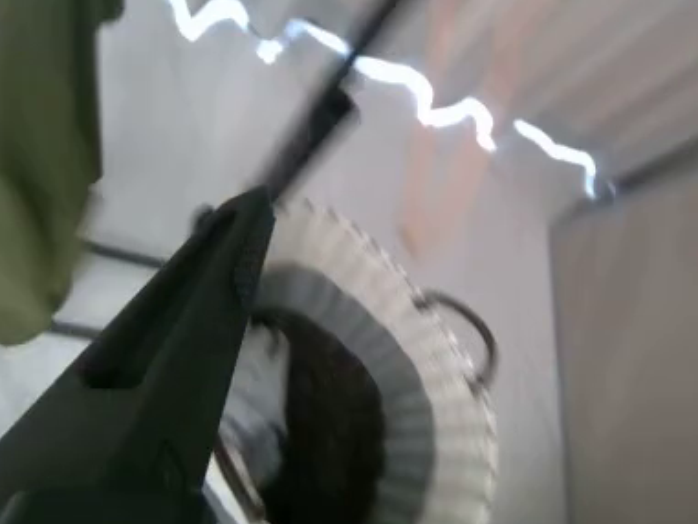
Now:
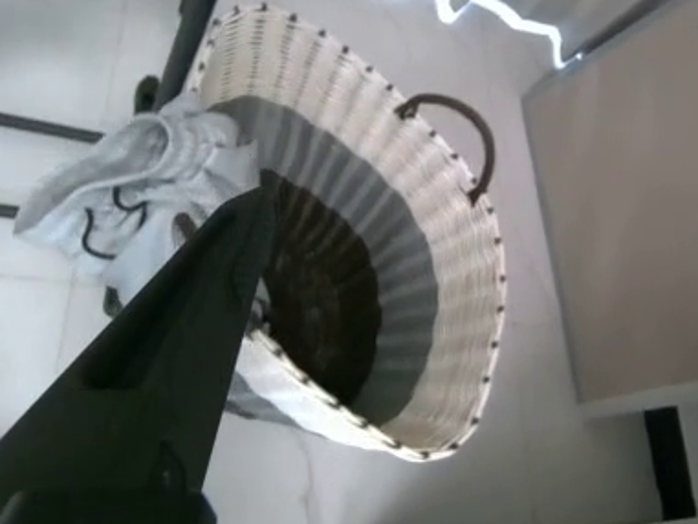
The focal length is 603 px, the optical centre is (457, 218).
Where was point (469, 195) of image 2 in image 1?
[471, 385]
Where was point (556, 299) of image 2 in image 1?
[559, 433]
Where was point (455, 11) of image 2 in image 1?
[495, 139]
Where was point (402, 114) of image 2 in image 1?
[418, 304]
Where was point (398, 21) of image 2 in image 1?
[440, 148]
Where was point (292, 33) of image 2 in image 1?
[332, 226]
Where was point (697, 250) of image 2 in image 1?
[696, 416]
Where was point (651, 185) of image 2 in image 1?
[660, 341]
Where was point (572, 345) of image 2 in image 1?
[570, 482]
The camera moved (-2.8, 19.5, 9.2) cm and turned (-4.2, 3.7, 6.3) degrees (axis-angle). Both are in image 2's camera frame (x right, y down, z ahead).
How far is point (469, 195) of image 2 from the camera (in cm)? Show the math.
In image 1: (471, 385)
Lens distortion: small
Without the rotation = (471, 385) rotated by (4.2, -3.7, -6.3) degrees = (448, 338)
Shift in y = 338 − 195 = 143 px
Pixels from centre = 338 − 218 = 120 px
Depth = (focal length × move down − pixels from centre × move ahead) ÷ shift = (603 × 19.5 − 120 × 9.2) ÷ 143 = (11758.5 − 1104) ÷ 143 = 10654.5 ÷ 143 = 74.5 cm
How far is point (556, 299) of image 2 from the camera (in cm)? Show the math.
In image 1: (559, 433)
Lens distortion: small
Without the rotation = (559, 433) rotated by (4.2, -3.7, -6.3) degrees = (537, 373)
Shift in y = 373 − 299 = 74 px
Pixels from centre = 373 − 218 = 155 px
Depth = (focal length × move down − pixels from centre × move ahead) ÷ shift = (603 × 19.5 − 155 × 9.2) ÷ 74 = (11758.5 − 1426) ÷ 74 = 10332.5 ÷ 74 = 139.6 cm
